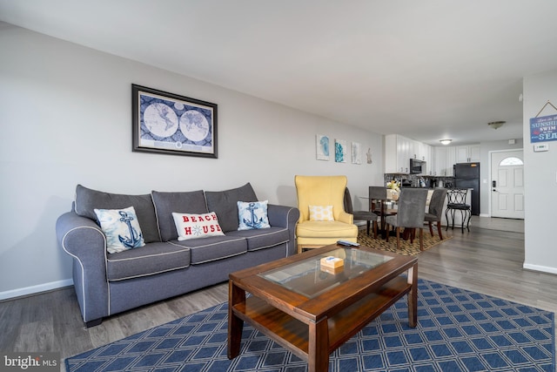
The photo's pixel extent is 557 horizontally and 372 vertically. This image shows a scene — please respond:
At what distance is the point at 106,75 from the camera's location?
8.76 ft

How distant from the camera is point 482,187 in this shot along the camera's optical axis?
7957 mm

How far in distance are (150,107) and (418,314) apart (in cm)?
324

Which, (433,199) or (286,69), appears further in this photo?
(433,199)

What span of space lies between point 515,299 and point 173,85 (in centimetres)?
406

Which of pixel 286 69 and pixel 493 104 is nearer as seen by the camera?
pixel 286 69

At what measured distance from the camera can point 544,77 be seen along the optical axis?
119 inches

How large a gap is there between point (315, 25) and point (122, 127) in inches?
85.2

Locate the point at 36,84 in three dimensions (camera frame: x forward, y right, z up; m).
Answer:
(2.33, -2.14, 0.90)

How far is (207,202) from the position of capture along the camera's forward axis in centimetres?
307

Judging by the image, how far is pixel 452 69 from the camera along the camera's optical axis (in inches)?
117

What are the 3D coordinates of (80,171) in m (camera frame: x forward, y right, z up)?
(2.53, -1.91, 0.14)

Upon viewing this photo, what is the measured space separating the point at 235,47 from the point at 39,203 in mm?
2292

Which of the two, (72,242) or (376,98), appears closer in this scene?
(72,242)

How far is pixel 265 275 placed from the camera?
1.55 m

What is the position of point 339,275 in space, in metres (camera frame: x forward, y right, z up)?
(1.62, 0.38, -0.55)

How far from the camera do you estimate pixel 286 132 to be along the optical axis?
4449 millimetres

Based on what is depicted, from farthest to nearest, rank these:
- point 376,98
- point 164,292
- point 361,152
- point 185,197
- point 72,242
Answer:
point 361,152
point 376,98
point 185,197
point 164,292
point 72,242

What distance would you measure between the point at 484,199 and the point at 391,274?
27.5 feet

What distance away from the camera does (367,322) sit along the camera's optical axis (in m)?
1.41

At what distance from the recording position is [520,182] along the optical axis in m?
7.15

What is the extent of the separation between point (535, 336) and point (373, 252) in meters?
1.10

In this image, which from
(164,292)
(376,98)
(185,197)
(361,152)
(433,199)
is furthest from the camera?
(361,152)
